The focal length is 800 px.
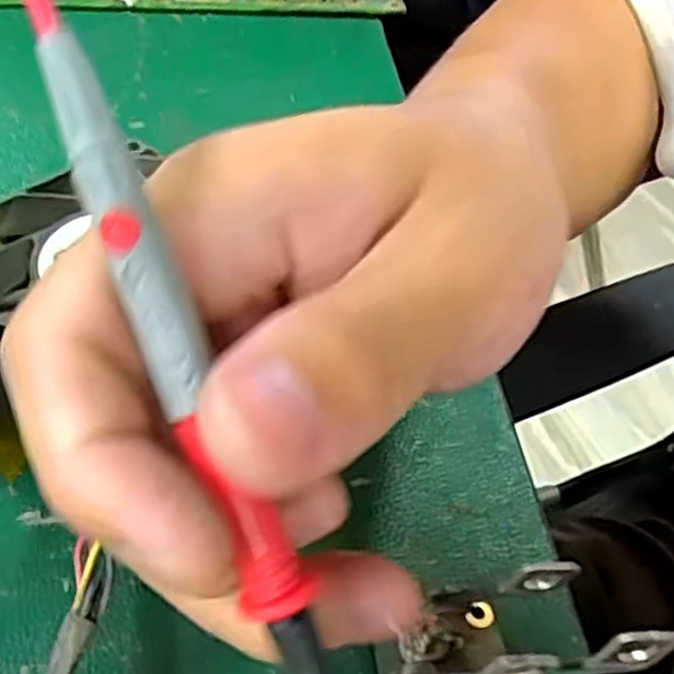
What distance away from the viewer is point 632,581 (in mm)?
426

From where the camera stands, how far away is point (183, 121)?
0.317 m

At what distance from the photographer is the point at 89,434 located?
0.104 metres

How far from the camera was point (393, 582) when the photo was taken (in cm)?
13.5

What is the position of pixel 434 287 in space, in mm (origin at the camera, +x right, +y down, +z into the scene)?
(15, -8, 128)

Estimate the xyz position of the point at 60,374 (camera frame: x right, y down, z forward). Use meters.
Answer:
(-0.038, 0.005, 0.106)

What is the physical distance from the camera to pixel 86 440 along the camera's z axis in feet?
0.342

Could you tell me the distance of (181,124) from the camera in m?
0.317

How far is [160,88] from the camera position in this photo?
331 millimetres

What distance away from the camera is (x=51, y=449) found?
0.343ft

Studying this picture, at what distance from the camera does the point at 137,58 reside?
13.36 inches

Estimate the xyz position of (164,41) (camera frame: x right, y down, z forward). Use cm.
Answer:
(-7.8, -13.1, 35.7)
